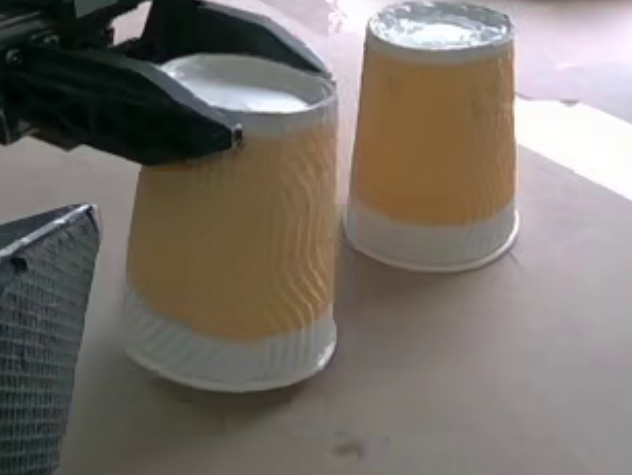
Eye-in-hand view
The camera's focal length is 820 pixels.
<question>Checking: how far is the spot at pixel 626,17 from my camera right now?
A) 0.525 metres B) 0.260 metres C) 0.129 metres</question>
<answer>A)</answer>
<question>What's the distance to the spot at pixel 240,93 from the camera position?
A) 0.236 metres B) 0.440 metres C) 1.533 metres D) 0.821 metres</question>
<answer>A)</answer>
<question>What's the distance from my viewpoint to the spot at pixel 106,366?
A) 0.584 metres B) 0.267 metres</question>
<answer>B)</answer>
